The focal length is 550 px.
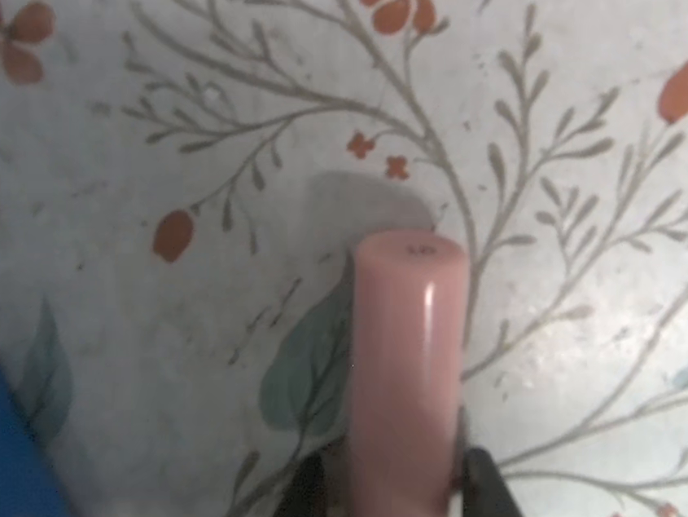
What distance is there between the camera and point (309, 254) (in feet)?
0.29

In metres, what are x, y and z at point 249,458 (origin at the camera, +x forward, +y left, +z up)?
(0.102, 0.016, -0.031)

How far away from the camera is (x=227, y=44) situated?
78 millimetres

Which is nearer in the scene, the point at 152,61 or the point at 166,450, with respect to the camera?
the point at 152,61

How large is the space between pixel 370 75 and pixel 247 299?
0.127 feet

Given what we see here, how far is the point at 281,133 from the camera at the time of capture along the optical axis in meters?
0.08

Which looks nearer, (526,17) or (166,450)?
(526,17)

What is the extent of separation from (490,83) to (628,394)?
0.06 metres

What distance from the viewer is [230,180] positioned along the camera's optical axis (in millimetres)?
85

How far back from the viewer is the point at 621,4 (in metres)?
0.07

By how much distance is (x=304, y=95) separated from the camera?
80mm

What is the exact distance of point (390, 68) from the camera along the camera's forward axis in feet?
0.26

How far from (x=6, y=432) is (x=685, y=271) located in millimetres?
109

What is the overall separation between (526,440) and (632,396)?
2.0 cm

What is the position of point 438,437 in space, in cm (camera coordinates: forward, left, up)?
(8.3, -1.4, -2.3)

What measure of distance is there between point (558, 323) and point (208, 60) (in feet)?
0.23

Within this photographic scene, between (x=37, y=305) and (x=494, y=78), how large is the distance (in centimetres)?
7.9

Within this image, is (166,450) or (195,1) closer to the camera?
(195,1)

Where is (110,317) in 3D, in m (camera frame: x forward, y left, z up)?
(0.093, 0.037, -0.008)

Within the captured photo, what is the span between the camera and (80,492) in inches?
4.11

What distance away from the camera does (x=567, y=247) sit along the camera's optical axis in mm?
88
